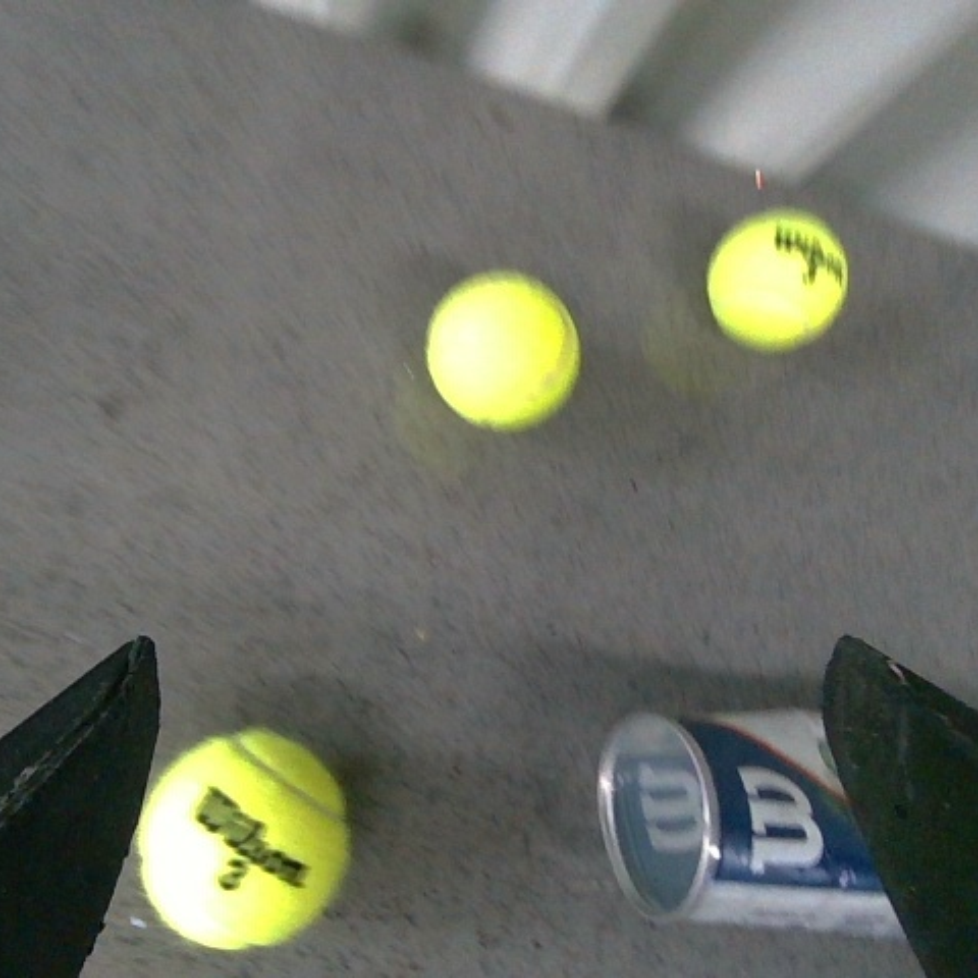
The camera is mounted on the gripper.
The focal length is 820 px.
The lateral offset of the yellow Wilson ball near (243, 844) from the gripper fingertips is 63 millimetres to the left.
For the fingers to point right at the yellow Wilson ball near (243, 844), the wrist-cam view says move down.
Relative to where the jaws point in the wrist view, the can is 177 millimetres down.
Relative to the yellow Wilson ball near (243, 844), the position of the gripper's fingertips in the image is higher.
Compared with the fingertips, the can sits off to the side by 106 millimetres to the right.
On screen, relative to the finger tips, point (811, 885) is lower.
